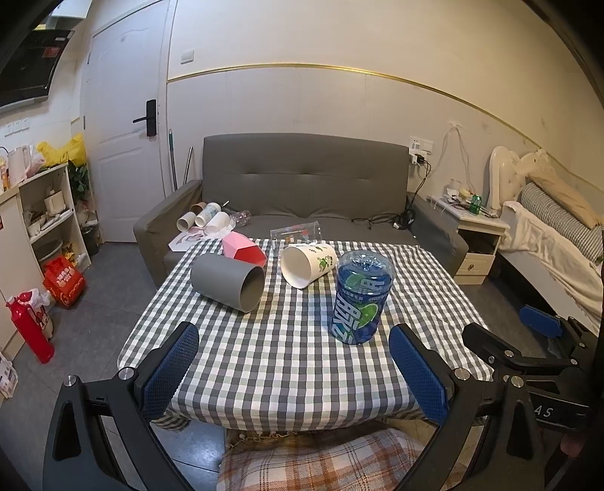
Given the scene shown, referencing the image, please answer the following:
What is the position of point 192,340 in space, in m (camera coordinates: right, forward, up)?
(-0.051, 0.104, -0.041)

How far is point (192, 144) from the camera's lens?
122.0 centimetres

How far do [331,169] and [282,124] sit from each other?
0.39m

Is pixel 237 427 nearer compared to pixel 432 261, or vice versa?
pixel 237 427

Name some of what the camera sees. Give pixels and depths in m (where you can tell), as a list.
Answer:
- grey-and-white checked tablecloth [287, 363]: 0.265 m
- grey cylindrical plastic cup [227, 281]: 0.311 m
- clear plastic container [296, 232]
- pink-and-red faceted paper box [244, 249]: 0.390 m

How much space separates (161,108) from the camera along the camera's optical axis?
1081 mm

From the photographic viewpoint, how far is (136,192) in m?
1.38

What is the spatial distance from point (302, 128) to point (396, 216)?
734 mm

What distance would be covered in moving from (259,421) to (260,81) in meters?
1.45

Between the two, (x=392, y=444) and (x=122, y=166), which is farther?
(x=122, y=166)

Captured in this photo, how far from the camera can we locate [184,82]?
1.00m

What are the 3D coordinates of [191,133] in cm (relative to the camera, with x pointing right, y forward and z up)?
(-62.7, 118.3, 77.4)

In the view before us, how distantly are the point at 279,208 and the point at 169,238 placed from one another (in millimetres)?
598

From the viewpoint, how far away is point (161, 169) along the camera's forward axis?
4.248ft

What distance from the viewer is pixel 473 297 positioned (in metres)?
1.13

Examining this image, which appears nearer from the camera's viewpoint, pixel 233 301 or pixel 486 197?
pixel 233 301

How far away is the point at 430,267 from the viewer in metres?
0.47

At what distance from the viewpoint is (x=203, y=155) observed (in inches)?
46.03
